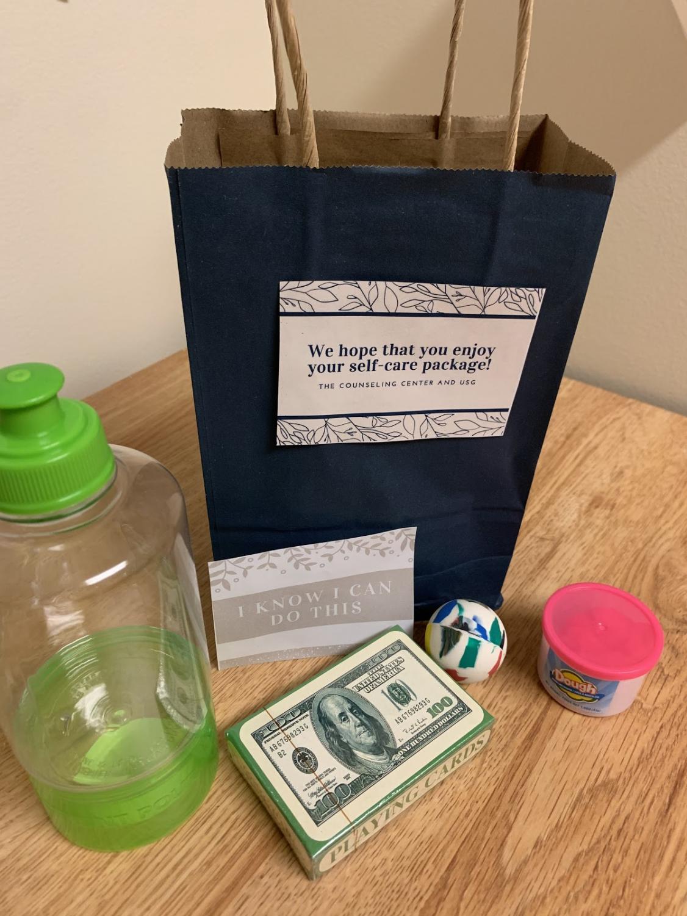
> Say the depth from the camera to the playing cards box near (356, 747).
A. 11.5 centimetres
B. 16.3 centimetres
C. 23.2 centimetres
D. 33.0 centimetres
D
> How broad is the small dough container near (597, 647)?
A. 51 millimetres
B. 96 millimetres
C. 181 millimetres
A
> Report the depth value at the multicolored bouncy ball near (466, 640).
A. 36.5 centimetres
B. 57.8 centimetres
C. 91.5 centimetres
A
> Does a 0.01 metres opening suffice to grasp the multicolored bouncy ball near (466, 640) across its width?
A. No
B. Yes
A
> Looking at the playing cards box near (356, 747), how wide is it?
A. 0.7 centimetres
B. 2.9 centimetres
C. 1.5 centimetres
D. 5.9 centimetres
D
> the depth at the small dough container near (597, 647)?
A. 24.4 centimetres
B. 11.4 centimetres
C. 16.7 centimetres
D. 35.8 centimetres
D
